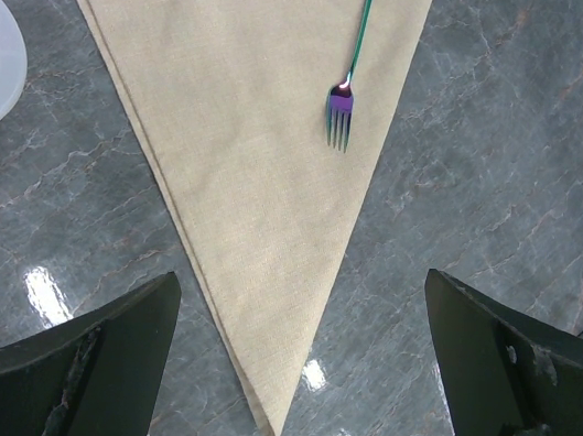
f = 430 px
**What's the camera depth reading for the spot at pixel (297,311), in inches? Format: JSON**
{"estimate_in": 14}

**What's the camera depth reading for the spot at pixel (444,97), in inches? Format: JSON**
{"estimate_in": 16}

**What's the camera depth reading for the spot at pixel (522,350), in inches? Format: JSON**
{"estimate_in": 3}

**What's the camera depth reading for the spot at pixel (287,68), in inches? Format: JSON**
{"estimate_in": 14}

